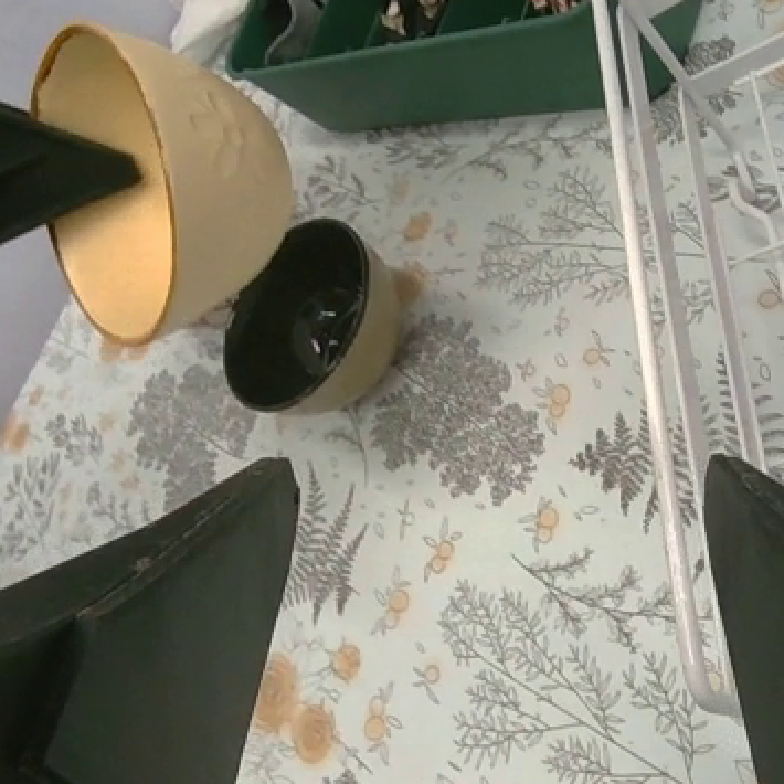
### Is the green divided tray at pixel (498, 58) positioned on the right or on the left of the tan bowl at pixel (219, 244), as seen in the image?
right

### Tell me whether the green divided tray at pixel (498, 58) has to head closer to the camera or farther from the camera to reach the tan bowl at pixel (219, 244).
closer

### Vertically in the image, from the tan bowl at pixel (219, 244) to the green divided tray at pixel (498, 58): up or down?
up

